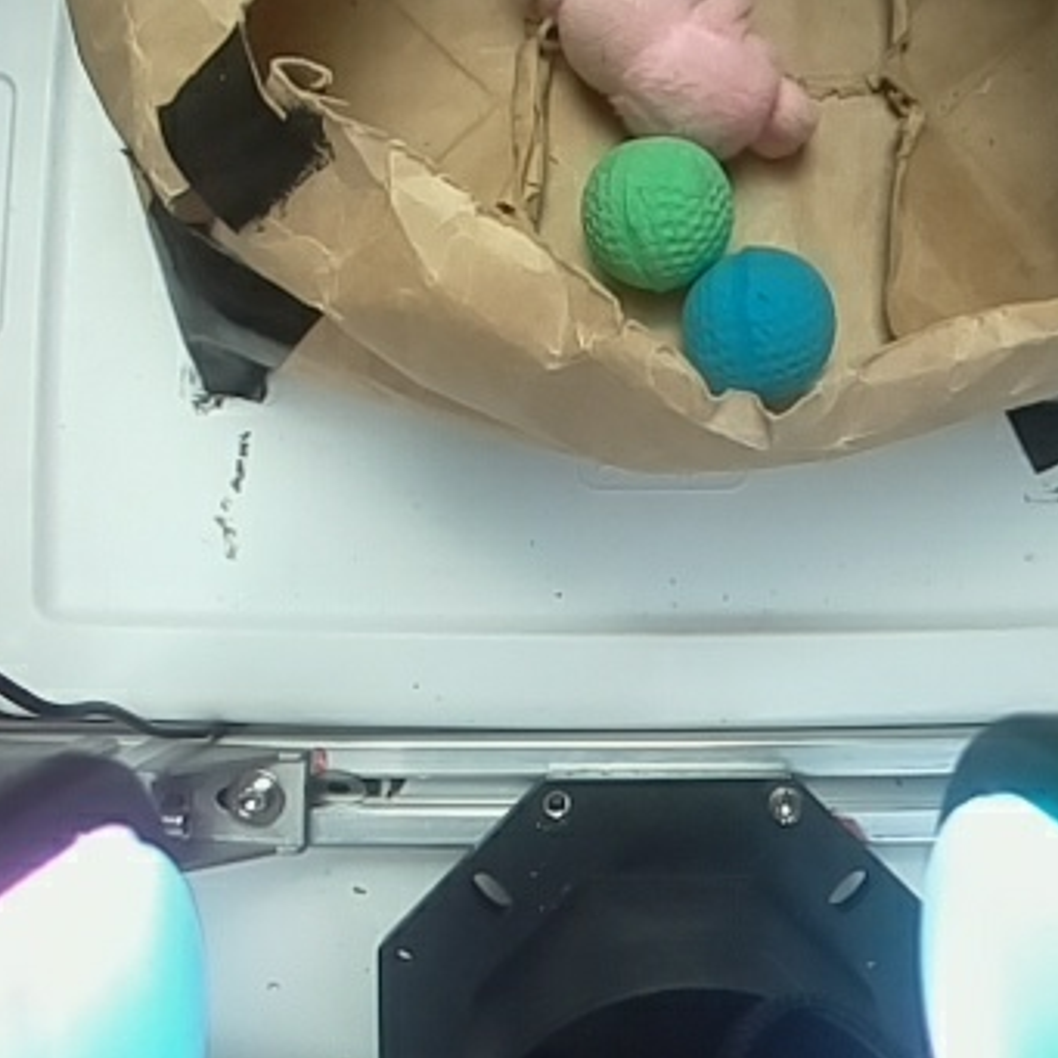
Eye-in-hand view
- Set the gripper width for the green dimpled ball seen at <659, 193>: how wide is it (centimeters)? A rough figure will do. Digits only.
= 4
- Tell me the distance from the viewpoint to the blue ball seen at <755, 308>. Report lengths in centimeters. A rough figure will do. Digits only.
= 26
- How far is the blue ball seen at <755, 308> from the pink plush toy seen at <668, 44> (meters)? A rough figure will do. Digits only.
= 0.07
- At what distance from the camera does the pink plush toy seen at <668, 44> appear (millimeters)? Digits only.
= 266
